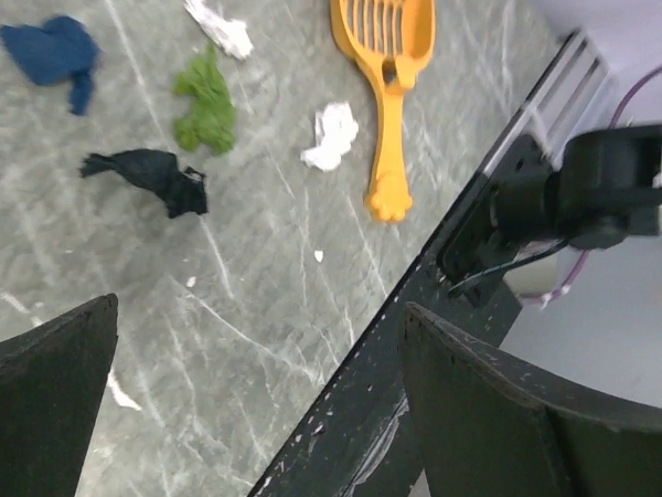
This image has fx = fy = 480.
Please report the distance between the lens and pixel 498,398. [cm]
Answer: approx. 8.3 centimeters
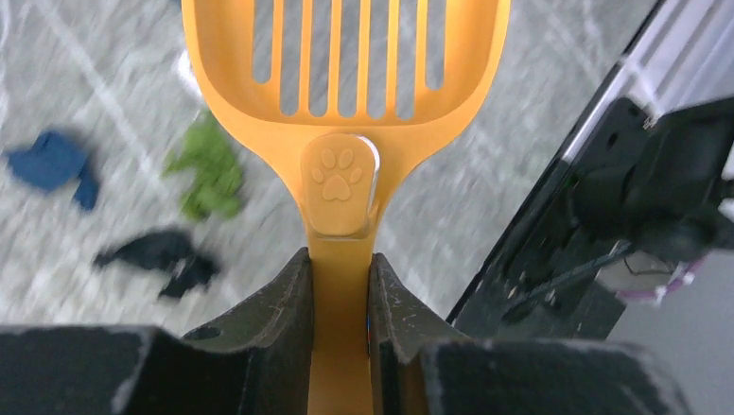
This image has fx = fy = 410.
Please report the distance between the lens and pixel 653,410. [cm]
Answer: approx. 3.2 centimeters
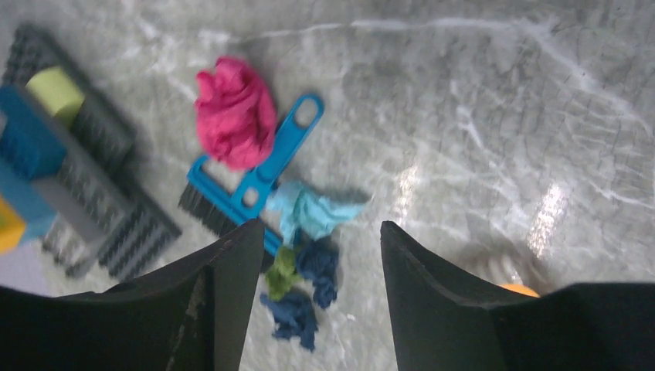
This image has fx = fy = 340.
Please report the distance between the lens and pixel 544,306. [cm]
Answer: approx. 3.7 centimeters
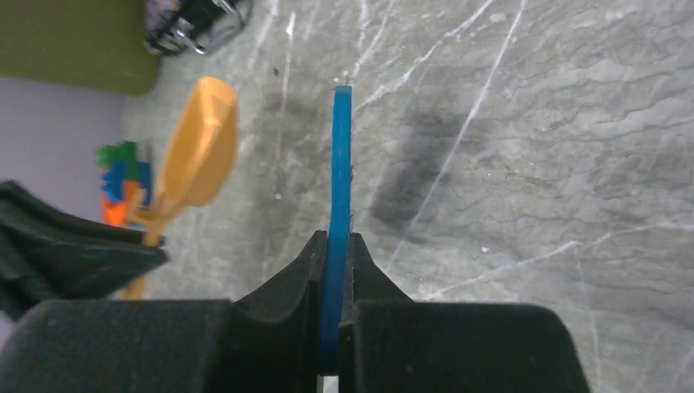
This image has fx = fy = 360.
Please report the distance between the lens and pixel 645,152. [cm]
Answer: approx. 16.0 centimeters
